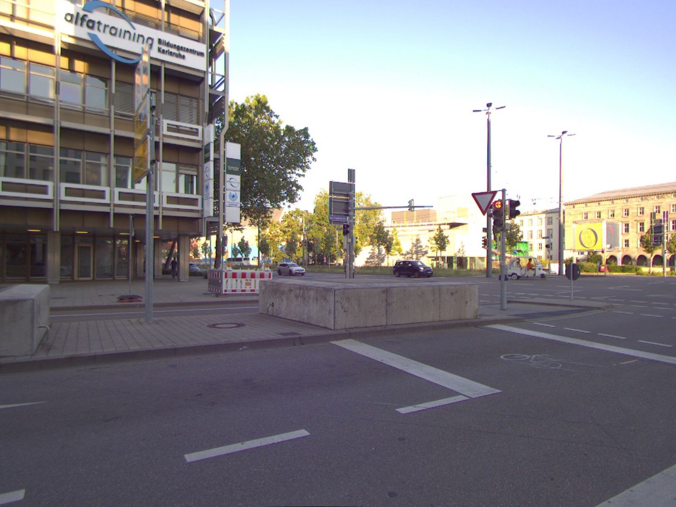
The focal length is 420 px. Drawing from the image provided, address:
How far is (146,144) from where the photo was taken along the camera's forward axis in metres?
7.98

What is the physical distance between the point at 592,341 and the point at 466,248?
74.7 meters

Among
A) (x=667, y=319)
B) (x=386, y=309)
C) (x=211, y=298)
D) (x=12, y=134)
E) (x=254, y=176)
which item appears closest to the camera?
(x=386, y=309)

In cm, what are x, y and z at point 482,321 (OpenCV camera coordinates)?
(313, 143, 921)

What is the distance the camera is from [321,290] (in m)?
7.93

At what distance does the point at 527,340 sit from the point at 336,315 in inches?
133

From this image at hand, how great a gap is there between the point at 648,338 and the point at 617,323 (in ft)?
5.88

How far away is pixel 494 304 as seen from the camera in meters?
13.3

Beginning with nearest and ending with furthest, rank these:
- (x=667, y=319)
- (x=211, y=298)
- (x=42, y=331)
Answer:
(x=42, y=331), (x=667, y=319), (x=211, y=298)

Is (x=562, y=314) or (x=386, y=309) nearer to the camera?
(x=386, y=309)

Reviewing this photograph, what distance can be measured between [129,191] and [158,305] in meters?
12.6

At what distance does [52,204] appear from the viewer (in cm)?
1998

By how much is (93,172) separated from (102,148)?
19.8 feet

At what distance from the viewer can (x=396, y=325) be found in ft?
26.4

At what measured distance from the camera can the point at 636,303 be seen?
14.0 meters

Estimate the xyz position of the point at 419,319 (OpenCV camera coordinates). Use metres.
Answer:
(1.69, 1.31, 8.76)

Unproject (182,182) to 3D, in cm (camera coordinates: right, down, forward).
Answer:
(-1060, -462, 2785)

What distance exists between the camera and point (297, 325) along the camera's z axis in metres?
7.97

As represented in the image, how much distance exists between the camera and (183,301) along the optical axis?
1482 cm

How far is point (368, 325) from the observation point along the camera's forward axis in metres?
7.96

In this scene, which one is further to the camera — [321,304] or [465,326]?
[465,326]

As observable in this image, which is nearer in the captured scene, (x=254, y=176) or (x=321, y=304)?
(x=321, y=304)

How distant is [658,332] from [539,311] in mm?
2982
